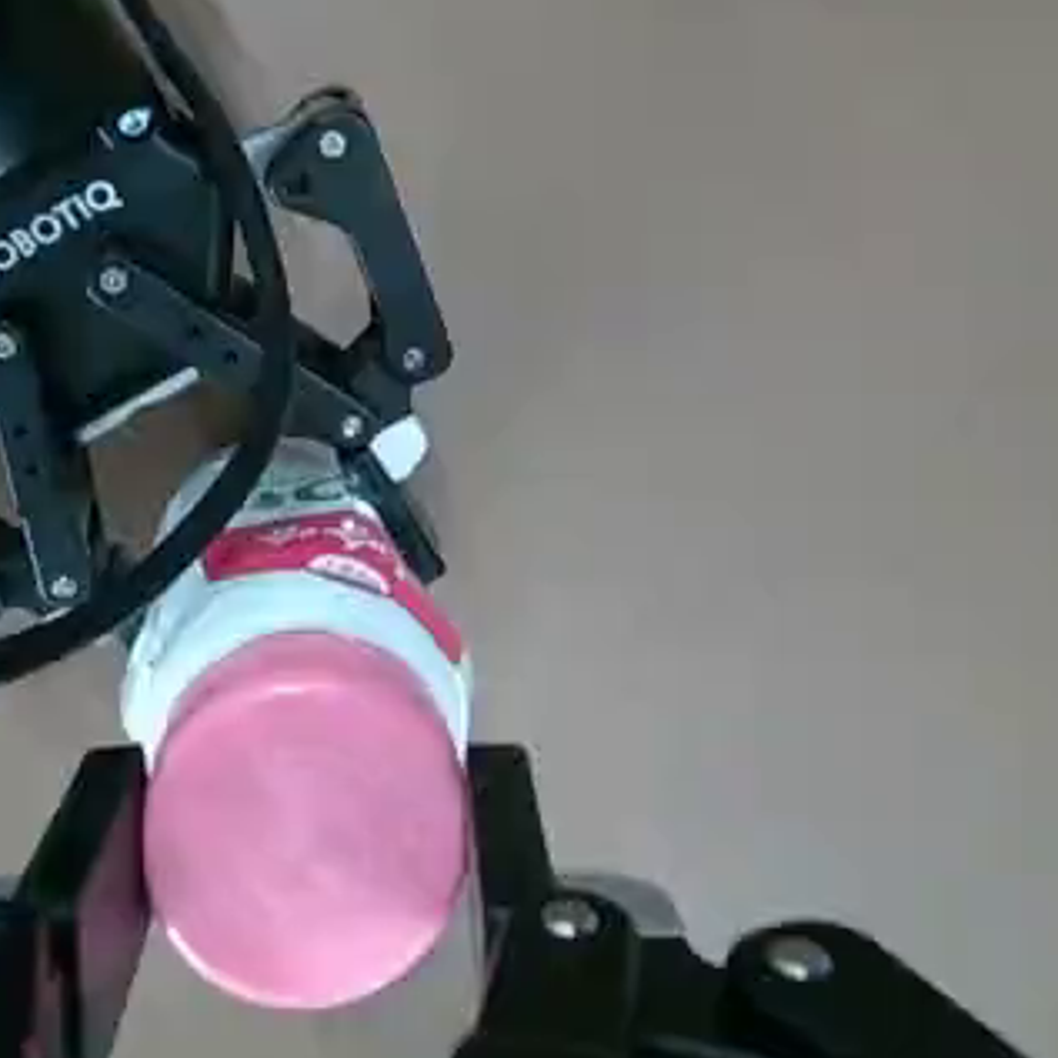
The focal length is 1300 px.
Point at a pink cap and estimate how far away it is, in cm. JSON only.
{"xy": [308, 799], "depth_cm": 16.0}
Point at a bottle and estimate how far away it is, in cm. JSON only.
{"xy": [295, 692], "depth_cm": 16.2}
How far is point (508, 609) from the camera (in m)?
0.36
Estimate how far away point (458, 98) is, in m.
0.36
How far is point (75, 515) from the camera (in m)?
0.23
